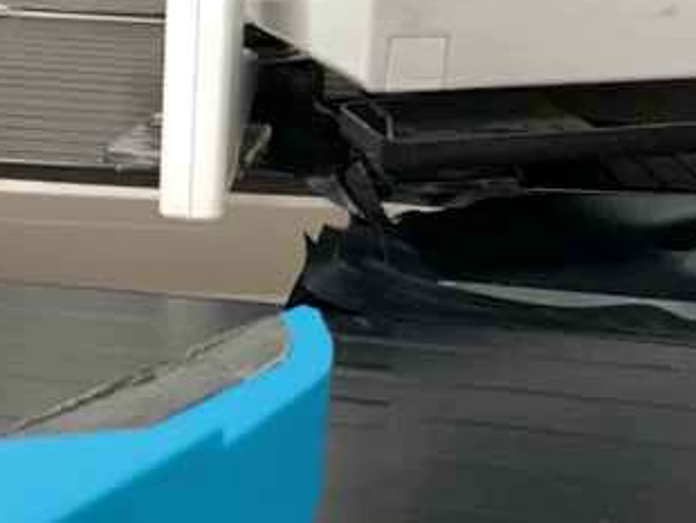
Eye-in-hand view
Pixel column 618, row 23 is at a depth of thirty centimetres.
Pixel column 647, row 479 has a depth from the camera of twenty-two centimetres.
In this image, the depth of pixel column 409, row 194 is roughly thirty-four centimetres.
Relative to the camera, pixel column 328, row 3 sits at a depth of twenty-eight centimetres.
When pixel column 452, row 25 and pixel column 676, row 218 are compared by distance to the camera, the closer is pixel column 452, row 25.
